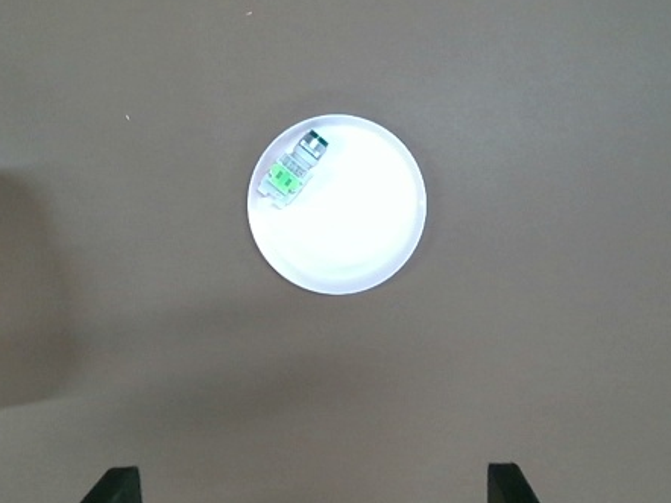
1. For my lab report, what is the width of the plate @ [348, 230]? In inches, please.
7.3
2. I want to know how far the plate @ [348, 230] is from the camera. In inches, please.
24.5
